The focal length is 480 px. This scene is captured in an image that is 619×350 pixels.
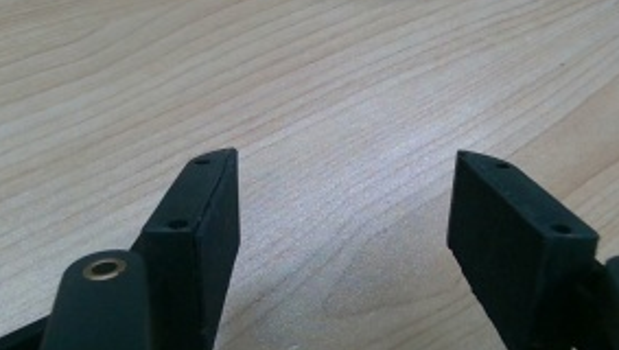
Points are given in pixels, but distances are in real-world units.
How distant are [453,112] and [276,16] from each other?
76 mm

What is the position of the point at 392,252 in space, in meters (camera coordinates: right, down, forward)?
(0.022, 0.021, 0.129)

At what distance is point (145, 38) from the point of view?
16.9 centimetres

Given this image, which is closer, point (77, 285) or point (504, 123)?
point (77, 285)

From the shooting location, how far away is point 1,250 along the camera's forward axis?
12.2 centimetres

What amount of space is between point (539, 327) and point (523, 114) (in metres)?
0.10

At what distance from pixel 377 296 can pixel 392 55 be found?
9.0cm

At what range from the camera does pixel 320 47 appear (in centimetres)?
17.2

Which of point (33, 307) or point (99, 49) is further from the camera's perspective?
point (99, 49)

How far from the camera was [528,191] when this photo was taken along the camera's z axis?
0.08 meters

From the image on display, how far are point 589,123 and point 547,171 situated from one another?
2.8 cm

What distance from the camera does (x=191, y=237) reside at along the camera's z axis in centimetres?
6.9

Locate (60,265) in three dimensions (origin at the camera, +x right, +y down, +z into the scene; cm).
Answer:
(-6.4, 2.3, 12.1)

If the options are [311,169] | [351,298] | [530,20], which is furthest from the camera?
[530,20]

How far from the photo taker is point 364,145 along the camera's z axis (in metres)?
0.15

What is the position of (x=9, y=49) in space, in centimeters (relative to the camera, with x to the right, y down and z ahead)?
(-10.5, -4.4, 16.2)

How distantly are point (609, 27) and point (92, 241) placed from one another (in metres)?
0.20

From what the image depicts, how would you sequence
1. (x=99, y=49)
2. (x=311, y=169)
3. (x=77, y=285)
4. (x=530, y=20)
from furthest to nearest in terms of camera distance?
(x=530, y=20) → (x=99, y=49) → (x=311, y=169) → (x=77, y=285)

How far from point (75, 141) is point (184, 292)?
9.2 cm

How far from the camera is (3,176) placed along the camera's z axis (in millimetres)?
134

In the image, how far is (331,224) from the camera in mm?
132

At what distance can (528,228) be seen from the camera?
2.90 inches

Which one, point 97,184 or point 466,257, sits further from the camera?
point 97,184
